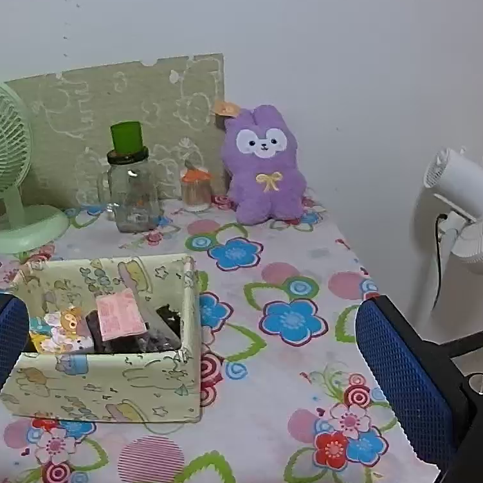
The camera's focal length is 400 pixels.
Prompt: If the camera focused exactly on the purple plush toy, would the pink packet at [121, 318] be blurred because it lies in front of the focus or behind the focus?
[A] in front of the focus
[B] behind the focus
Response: A

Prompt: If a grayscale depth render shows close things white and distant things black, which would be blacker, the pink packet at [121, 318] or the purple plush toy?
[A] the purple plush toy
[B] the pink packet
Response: A

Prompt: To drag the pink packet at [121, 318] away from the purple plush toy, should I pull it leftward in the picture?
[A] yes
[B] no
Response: A

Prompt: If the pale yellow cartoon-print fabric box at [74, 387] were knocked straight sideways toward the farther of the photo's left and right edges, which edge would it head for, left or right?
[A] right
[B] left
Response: A

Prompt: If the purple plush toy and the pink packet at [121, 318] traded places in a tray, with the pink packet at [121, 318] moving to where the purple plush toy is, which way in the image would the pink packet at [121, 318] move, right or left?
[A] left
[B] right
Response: B

